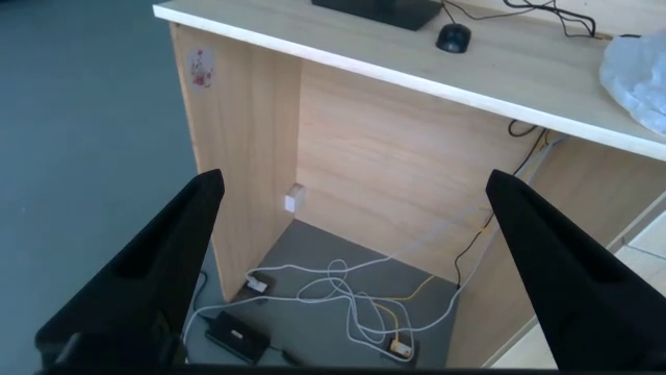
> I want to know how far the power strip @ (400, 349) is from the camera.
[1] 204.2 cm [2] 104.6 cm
2
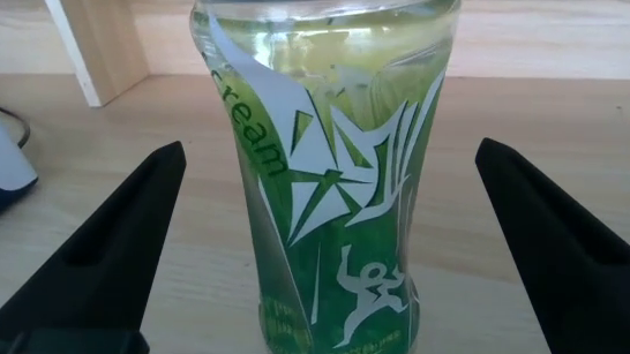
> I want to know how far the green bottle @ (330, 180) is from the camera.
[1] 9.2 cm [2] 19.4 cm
1
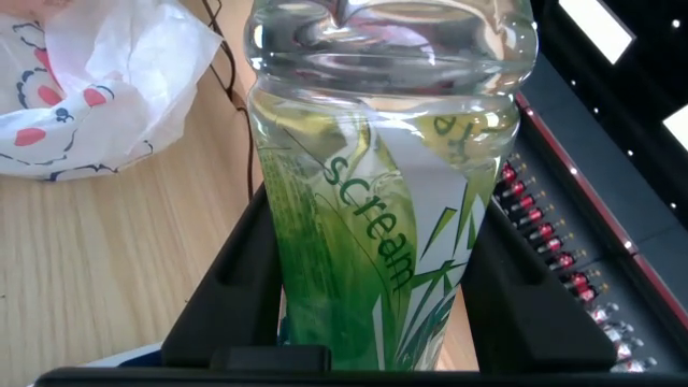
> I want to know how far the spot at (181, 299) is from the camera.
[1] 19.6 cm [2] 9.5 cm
1
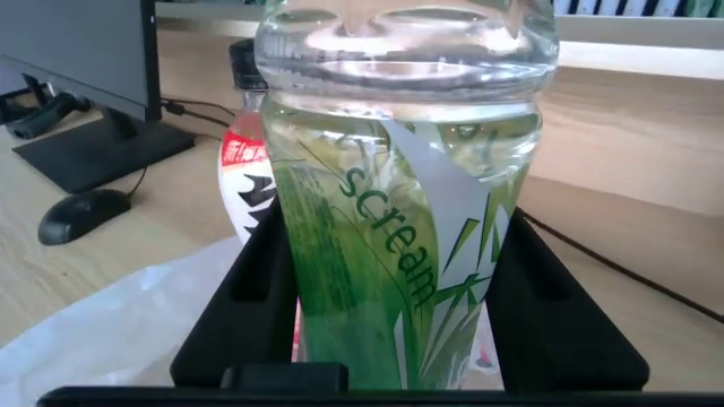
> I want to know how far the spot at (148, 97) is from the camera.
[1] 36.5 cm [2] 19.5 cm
1
